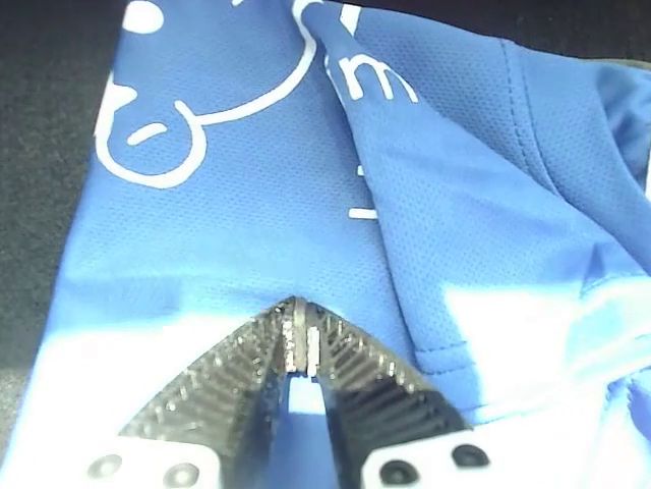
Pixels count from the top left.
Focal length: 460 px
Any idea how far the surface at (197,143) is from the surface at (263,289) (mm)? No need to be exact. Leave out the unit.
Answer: 51
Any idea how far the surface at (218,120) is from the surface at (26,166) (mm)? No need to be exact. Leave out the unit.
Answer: 67
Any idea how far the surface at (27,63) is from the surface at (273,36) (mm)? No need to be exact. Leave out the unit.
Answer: 84
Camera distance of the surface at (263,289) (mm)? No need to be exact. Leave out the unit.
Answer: 135
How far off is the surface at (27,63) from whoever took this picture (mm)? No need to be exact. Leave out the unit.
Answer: 155
